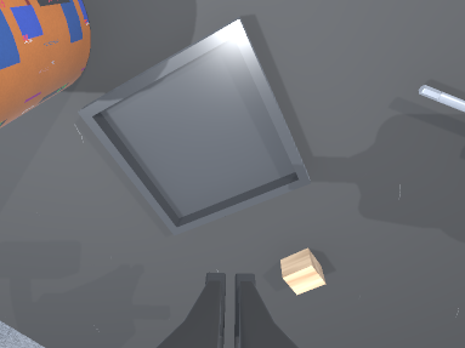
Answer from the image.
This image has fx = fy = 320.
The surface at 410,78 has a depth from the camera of 0.177 meters.
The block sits 0.135 meters from the gripper's fingertips.
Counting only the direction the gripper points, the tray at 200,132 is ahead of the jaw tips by 0.104 meters.
